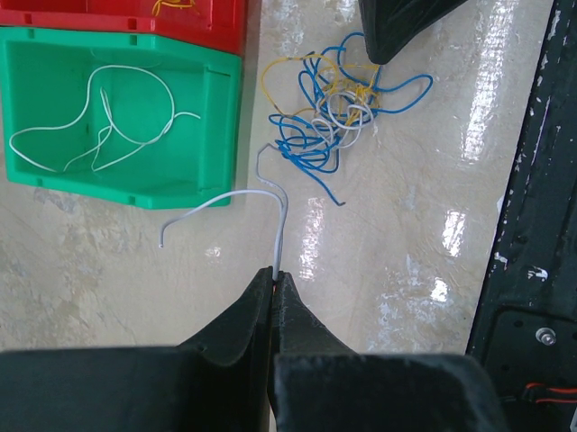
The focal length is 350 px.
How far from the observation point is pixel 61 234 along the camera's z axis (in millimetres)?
392

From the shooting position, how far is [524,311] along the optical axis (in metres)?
0.277

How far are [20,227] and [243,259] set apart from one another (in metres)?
0.282

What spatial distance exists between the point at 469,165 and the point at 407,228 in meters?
0.068

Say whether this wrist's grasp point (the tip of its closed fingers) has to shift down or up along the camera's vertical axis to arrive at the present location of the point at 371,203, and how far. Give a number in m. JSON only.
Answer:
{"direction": "up", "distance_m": 0.037}

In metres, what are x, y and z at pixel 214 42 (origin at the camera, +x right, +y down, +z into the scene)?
(-0.059, -0.130, 0.256)

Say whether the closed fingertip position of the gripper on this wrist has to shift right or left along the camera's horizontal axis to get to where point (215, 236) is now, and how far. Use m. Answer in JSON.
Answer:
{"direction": "left", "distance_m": 0.068}

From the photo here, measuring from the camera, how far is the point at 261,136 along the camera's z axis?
1.011ft

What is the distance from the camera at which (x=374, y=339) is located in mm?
319

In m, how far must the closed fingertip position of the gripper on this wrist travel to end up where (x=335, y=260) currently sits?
0.171

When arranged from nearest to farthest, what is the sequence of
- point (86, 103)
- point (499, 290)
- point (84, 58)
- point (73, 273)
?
point (499, 290), point (84, 58), point (86, 103), point (73, 273)

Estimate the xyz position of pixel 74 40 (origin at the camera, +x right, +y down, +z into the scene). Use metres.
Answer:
(-0.157, -0.127, 0.248)

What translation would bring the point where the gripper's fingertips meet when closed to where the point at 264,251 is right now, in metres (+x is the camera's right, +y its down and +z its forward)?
(-0.020, 0.006, 0.181)

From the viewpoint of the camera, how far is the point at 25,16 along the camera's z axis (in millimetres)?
254

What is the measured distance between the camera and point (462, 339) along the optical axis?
29.7 centimetres

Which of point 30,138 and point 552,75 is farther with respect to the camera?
point 30,138

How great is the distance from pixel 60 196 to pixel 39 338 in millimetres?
195

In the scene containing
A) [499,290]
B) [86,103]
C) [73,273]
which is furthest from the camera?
[73,273]

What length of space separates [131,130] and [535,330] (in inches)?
15.54

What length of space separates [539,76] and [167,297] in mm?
379

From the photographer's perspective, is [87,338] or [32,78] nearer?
[32,78]

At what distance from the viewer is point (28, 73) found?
280mm

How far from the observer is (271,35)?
28.8 centimetres

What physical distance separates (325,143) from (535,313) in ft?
0.706

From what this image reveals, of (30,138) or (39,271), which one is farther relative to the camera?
(39,271)

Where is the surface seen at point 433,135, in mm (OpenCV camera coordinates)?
(108, -65, 272)

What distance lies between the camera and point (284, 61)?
29.0 cm
